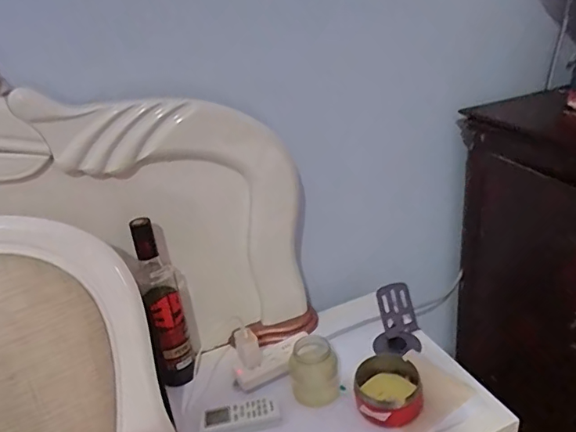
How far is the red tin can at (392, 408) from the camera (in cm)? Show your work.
Edge pixels: (388, 353), (388, 427)
Real size: about 11.1 cm
Size in pixels = 427 - 353 = 74 px
Focal length: about 490 px
Depth = focal length * real size / size in pixels = 490 * 11.1 / 74 = 73.5 cm
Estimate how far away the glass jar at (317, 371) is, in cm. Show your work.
Edge pixels: (314, 334), (314, 407)
Real size: about 11.3 cm
Size in pixels = 407 - 334 = 73 px
Depth = focal length * real size / size in pixels = 490 * 11.3 / 73 = 75.8 cm
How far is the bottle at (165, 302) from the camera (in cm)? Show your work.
Edge pixels: (142, 216), (183, 385)
Real size: about 27.8 cm
Size in pixels = sqrt((183 - 142)^2 + (385 - 216)^2) = 174 px
Depth = focal length * real size / size in pixels = 490 * 27.8 / 174 = 78.3 cm
